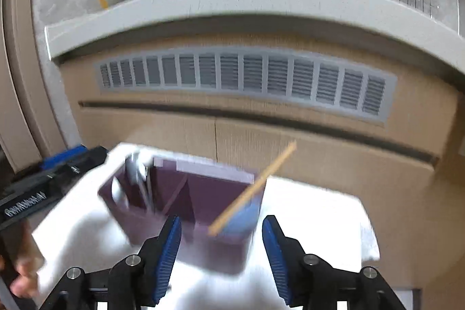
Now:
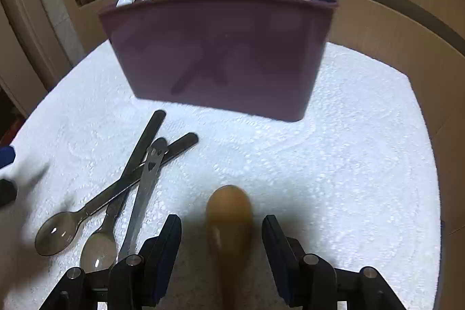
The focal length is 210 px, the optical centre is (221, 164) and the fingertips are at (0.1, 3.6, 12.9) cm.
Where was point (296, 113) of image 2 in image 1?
[238, 266]
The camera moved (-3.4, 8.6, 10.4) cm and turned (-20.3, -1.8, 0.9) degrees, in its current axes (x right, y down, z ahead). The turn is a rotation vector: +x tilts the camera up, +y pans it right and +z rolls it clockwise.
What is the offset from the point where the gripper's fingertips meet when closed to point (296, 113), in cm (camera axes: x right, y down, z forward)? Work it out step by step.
Match in image 1: (238, 266)
Lens distortion: too large to triangulate
Estimated depth ~ 16.1 cm
Right of the camera ~ 6.1 cm
Down from the camera ~ -4.2 cm
From the fingertips = (right, down, depth) - fingertips = (6.1, -4.2, 16.1) - (0.1, 3.6, 12.9) = (6.0, -7.8, 3.2) cm
Between the fingers? no
